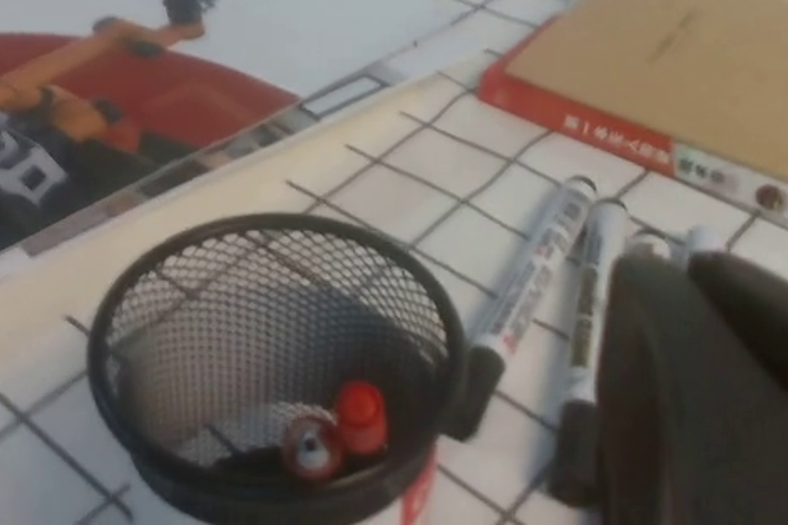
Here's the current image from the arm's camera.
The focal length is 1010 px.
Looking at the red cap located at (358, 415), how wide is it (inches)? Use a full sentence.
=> To fit around the red cap located at (358, 415), the fingers should spread 0.5in.
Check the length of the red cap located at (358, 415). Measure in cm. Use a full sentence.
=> Lengthwise, the red cap located at (358, 415) comes in at around 1.8cm.
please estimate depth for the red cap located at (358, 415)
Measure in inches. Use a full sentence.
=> Measured from the camera, the red cap located at (358, 415) is 10.1in away.
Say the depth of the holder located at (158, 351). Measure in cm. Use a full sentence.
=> The holder located at (158, 351) appears at a camera distance of 27.1cm.
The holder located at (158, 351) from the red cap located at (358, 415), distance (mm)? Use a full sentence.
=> The direct distance between the holder located at (158, 351) and the red cap located at (358, 415) works out to 56mm.
